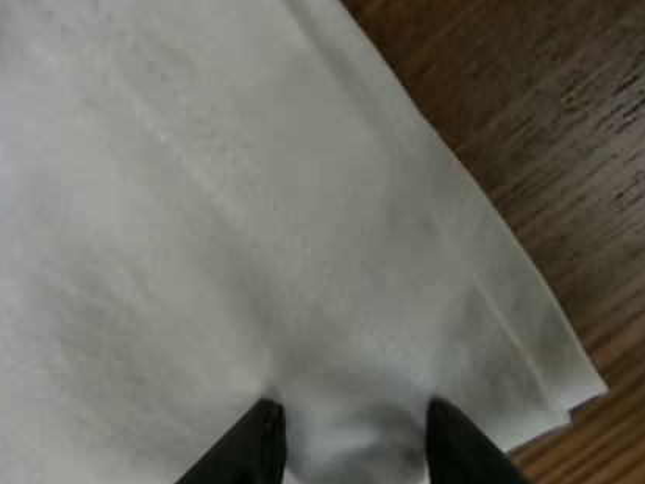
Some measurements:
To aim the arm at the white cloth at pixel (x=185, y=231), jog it 28 mm left and 38 mm up.
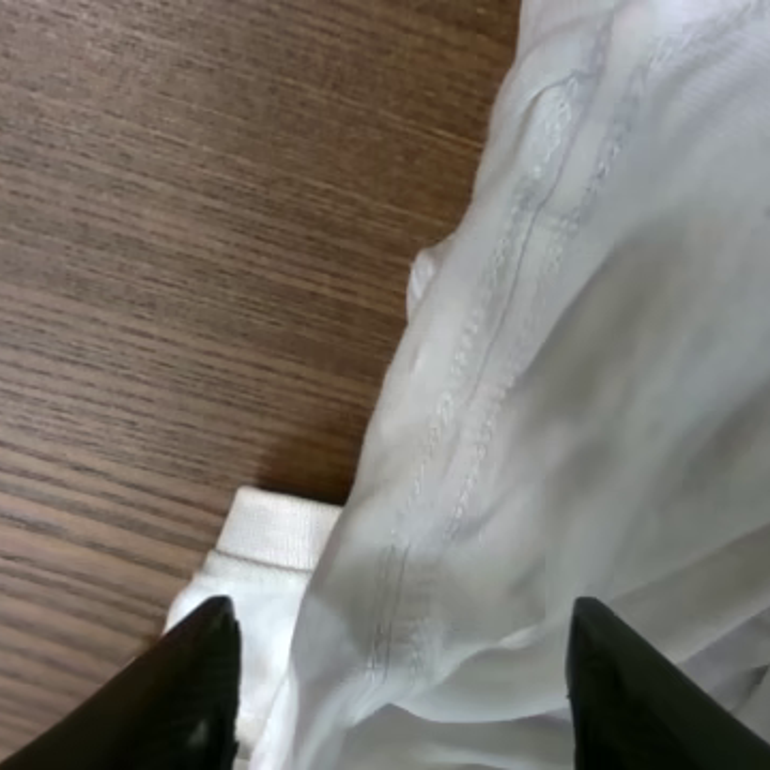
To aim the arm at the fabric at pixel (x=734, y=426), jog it 66 mm right and 5 mm up.
